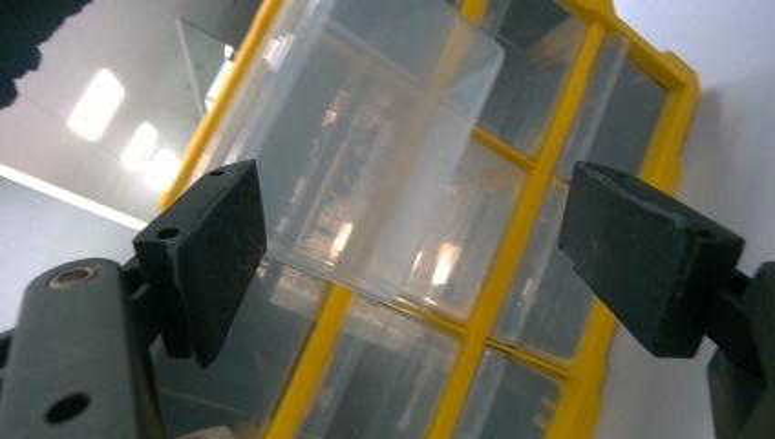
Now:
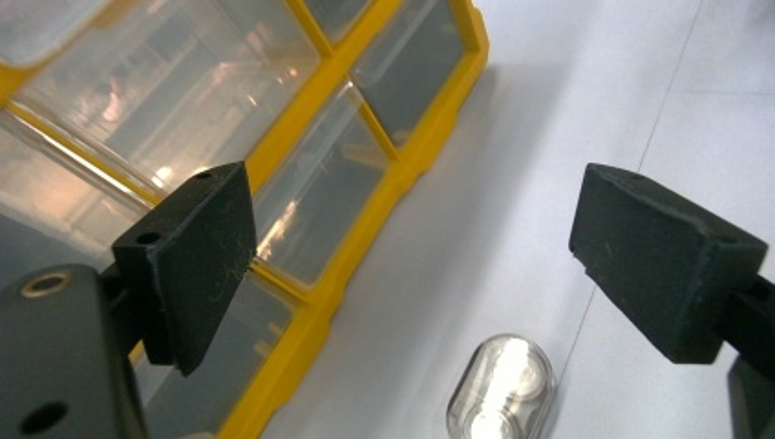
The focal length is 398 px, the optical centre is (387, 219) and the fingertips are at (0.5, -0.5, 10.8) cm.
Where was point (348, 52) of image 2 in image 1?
[547, 157]
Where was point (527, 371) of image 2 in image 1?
out of view
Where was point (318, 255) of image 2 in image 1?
[569, 330]
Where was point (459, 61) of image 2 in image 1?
[664, 103]
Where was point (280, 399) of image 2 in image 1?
out of view
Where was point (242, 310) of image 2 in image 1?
[512, 387]
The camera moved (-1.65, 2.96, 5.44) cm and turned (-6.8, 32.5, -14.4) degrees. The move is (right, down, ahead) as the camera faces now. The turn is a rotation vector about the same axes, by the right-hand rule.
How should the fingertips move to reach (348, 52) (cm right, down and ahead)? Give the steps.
Match in image 1: (547, 157)
Lens distortion: small
Without the rotation = (547, 157) rotated by (6.8, -32.5, 14.4) degrees = (331, 125)
Disparity in y = 125 - 52 = 73 px
Pixels from centre = 125 - 219 = -94 px
Depth = (focal length * move down - pixels from centre * move ahead) / disparity = (398 * 2.96 - (-94) * 5.44) / 73 = (1178.08 - (-511.36)) / 73 = 1689.44 / 73 = 23.1 cm
Right of the camera = (x - centre x) * depth / focal length = (348 - 387) * 23.1 / 398 = -2.3 cm
Down from the camera = (y - centre y) * depth / focal length = (52 - 219) * 23.1 / 398 = -9.7 cm
From the fingertips = (right, down, depth) - fingertips = (-2.3, -9.7, 23.1) - (0.5, -0.5, 10.8) = (-2.8, -9.2, 12.3) cm
Between the fingers? no
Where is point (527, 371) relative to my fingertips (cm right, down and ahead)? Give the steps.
Match in image 1: out of view, so can't triangulate
Depth ≈ 19.2 cm
Right of the camera = (x - centre x) * depth / focal length = (527 - 387) * 19.2 / 398 = 6.8 cm
Down from the camera = (y - centre y) * depth / focal length = (371 - 219) * 19.2 / 398 = 7.3 cm
From the fingertips = (right, down, depth) - fingertips = (6.8, 7.3, 19.2) - (0.5, -0.5, 10.8) = (6.3, 7.8, 8.4) cm
Between the fingers? no
